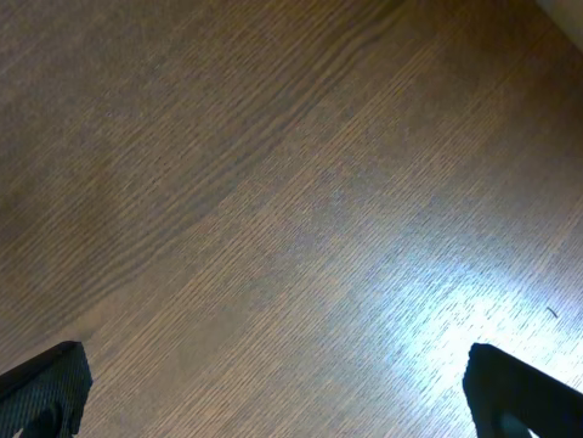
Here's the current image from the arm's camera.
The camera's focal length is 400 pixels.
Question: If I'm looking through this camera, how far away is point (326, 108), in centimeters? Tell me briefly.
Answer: Estimated at 26.1 cm.

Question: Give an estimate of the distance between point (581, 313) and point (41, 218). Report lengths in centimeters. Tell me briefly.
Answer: Just about 36.6 cm.

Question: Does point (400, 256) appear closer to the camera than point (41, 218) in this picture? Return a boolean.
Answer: False

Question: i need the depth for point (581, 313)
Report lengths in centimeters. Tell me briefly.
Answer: Approximately 28.6 cm.

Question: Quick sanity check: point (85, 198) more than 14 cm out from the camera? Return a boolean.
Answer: True

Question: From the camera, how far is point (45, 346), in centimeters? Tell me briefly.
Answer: Depth: 22.7 cm.

